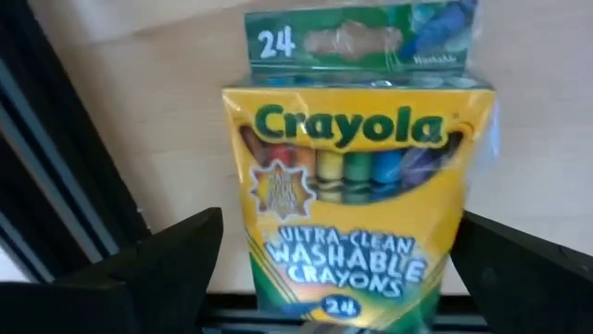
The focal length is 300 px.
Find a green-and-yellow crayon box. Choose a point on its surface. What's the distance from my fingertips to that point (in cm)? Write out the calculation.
Where the fingertips would meet: pixel (327, 222), depth: about 11.0 cm
Green-and-yellow crayon box: pixel (355, 148), depth: about 8.9 cm
Ahead = object depth - fingertip depth = 8.9 - 11.0 = -2.1 cm
Right of the fingertips: about 0.7 cm
Down from the fingertips: about -2.5 cm
Total distance = sqrt(ahead^2 + right^2 + down^2) = sqrt((-2.1)^2 + 0.7^2 + (-2.5)^2) = 3.3 cm
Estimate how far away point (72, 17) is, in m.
0.121
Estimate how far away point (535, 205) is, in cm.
12.1
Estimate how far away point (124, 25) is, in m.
0.119
